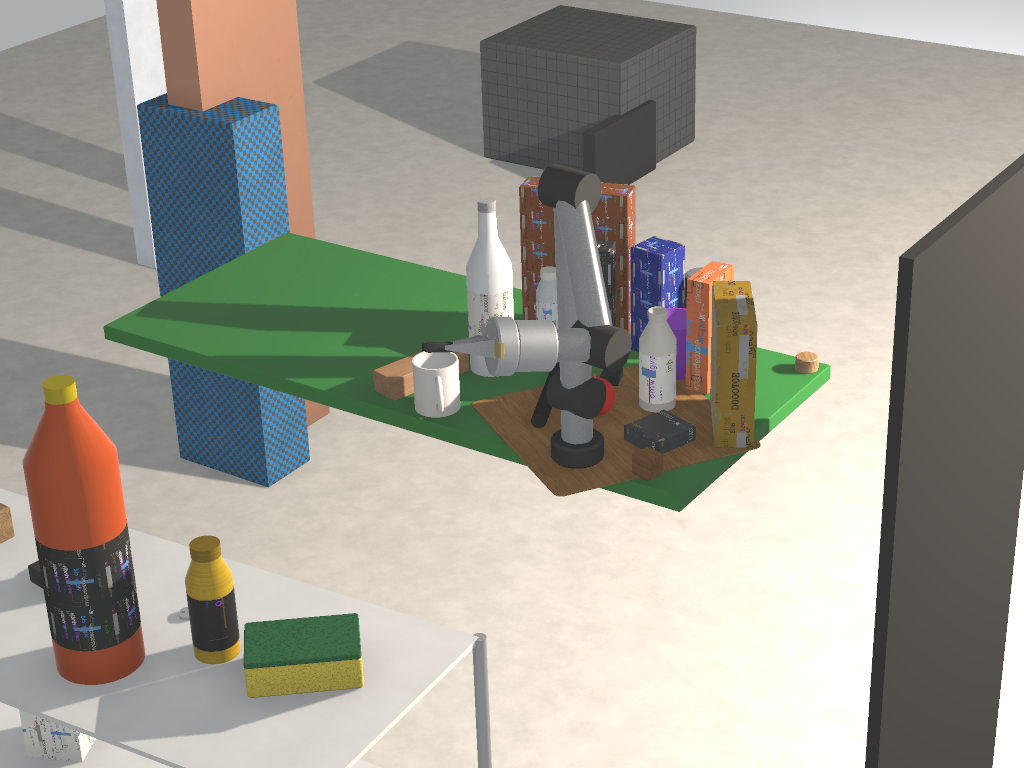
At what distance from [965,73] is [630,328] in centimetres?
408.6

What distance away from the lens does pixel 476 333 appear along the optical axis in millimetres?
3147

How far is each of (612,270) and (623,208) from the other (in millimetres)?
106

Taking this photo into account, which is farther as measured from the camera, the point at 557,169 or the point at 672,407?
the point at 672,407

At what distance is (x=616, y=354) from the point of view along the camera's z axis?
262.6 cm

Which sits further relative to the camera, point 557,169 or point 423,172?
point 423,172

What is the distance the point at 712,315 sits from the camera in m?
2.979

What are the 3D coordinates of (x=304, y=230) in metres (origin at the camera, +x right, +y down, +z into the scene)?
(-0.486, -0.360, 4.449)

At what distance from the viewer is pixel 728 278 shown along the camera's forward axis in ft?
10.029

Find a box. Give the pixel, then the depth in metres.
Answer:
(733,364), 2.861 metres

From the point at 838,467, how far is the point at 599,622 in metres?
0.841

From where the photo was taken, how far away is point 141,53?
17.373 ft

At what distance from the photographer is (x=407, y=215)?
587.5 cm

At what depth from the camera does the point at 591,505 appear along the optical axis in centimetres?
426.5

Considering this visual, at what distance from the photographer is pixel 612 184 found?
126.95 inches

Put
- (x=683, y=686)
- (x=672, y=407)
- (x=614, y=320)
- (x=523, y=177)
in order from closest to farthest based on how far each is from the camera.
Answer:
1. (x=672, y=407)
2. (x=614, y=320)
3. (x=683, y=686)
4. (x=523, y=177)

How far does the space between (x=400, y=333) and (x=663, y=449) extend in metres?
0.632

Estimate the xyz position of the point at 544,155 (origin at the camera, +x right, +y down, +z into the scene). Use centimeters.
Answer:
(10.6, -74.3, 617.4)
